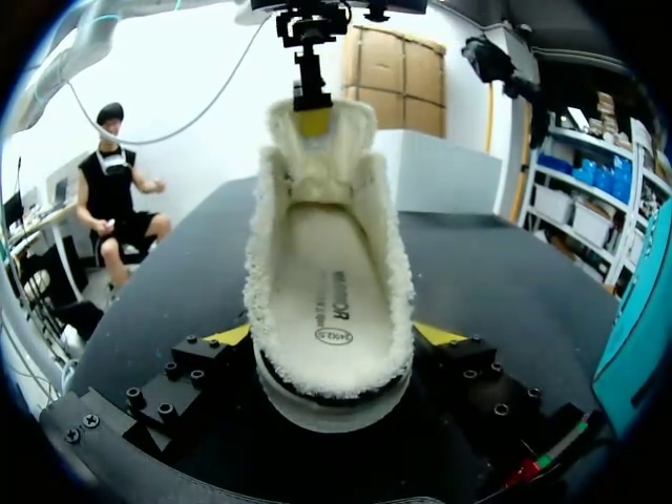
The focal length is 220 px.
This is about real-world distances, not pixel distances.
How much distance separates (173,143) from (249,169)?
2.186 feet

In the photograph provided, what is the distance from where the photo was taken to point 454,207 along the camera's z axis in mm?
404

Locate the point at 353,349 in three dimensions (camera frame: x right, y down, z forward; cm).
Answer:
(0.7, 4.3, 8.8)

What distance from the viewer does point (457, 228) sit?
0.326 metres

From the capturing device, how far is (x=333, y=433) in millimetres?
70

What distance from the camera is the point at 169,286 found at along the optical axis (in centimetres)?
15.5

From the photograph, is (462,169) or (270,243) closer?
(270,243)

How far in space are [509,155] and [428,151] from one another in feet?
6.523

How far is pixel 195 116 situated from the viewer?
1125 mm

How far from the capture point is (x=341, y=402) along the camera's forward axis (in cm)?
6.4

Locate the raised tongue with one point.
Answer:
[316,152]

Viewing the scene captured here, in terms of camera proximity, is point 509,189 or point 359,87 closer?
point 359,87

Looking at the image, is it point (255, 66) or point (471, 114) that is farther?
point (471, 114)

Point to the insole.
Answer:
(331, 285)

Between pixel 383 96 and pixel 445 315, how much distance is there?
5.013ft

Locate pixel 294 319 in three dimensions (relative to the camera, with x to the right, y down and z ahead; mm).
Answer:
(-20, 34, 103)

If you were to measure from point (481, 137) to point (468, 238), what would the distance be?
1.876 meters

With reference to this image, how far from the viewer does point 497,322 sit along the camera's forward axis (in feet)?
0.446

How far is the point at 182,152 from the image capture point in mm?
1221
